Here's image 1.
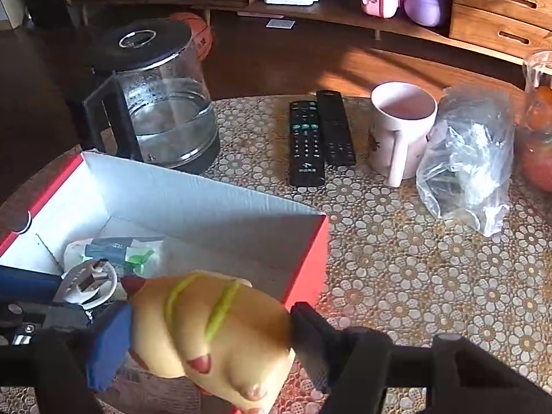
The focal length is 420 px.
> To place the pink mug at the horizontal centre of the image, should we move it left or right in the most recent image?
left
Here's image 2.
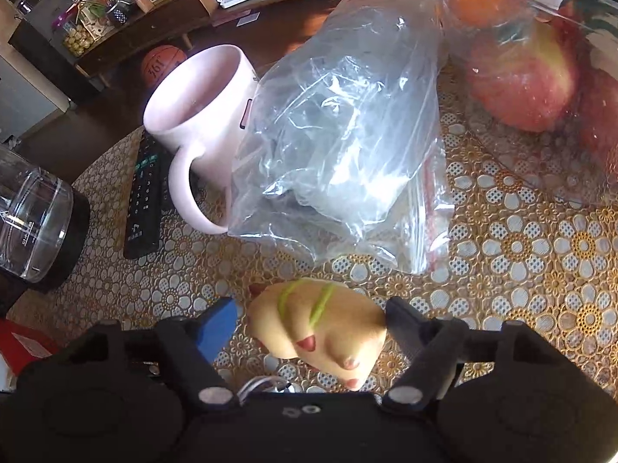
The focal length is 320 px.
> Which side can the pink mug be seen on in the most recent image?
left
